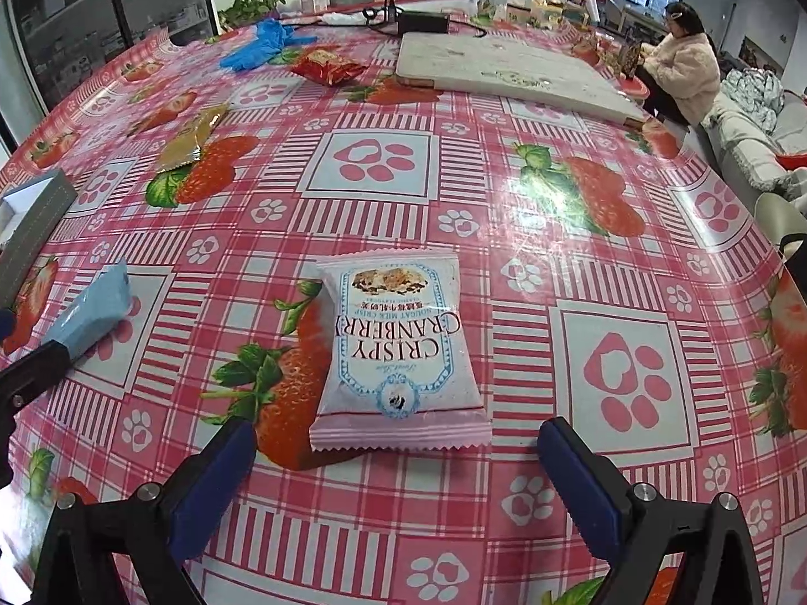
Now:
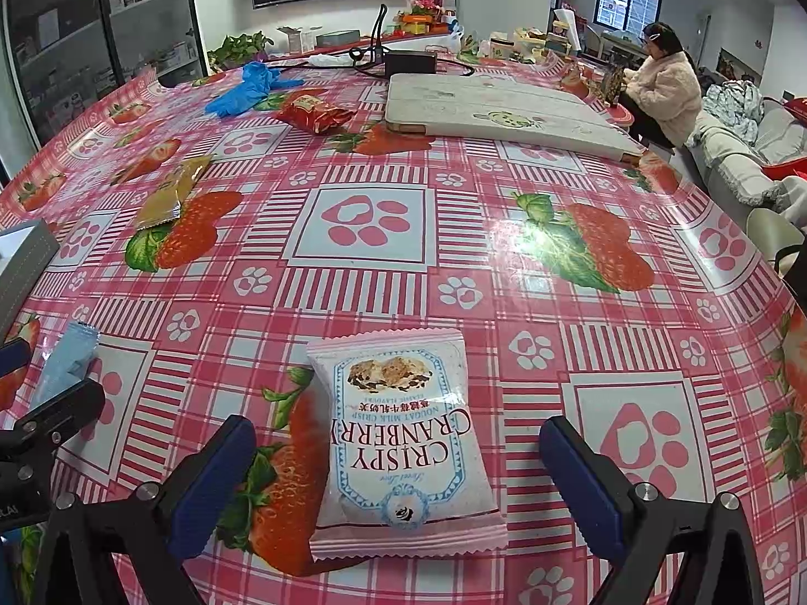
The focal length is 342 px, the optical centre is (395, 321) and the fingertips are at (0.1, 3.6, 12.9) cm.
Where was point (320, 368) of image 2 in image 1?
[328, 277]
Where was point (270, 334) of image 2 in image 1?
[283, 254]
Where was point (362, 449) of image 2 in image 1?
[361, 341]
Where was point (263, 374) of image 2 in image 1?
[276, 287]
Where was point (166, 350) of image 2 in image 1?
[186, 272]
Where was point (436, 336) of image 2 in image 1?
[434, 255]
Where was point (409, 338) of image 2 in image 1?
[409, 255]
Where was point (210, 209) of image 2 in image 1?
[228, 152]
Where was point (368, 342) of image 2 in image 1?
[372, 257]
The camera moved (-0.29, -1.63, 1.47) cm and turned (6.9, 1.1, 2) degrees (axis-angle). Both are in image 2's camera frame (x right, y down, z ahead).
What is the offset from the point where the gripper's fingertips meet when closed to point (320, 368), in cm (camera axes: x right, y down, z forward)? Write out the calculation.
In image 1: (328, 277)
Lens distortion: small
Without the rotation = (328, 277) rotated by (-6.9, -1.1, -2) degrees = (321, 321)
Shift in y = 321 - 368 = -47 px
Pixels from centre = 321 - 321 = 0 px
Depth = (focal length × move down - pixels from centre × move ahead) / shift = (342 × (-1.63) - 0 × 1.47) / (-47) = (-557.46 - 0) / (-47) = -557.46 / (-47) = 11.9 cm
Right of the camera = (x - centre x) × depth / focal length = (320 - 395) × 11.9 / 342 = -2.6 cm
Down from the camera = (y - centre y) × depth / focal length = (368 - 321) × 11.9 / 342 = 1.6 cm
From the fingertips = (right, down, depth) - fingertips = (-2.6, 1.6, 11.9) - (0.1, 3.6, 12.9) = (-2.7, -2.0, -1.0) cm
Would the fingertips close on that exact spot? no
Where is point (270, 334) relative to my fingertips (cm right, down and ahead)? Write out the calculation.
In image 1: (283, 254)
Lens distortion: too large to triangulate
Estimated depth ≈ 13.4 cm
Right of the camera ≈ -5.2 cm
Down from the camera ≈ 0.5 cm
From the fingertips = (right, down, depth) - fingertips = (-5.2, 0.5, 13.4) - (0.1, 3.6, 12.9) = (-5.3, -3.1, 0.5) cm
Would the fingertips close on that exact spot? no
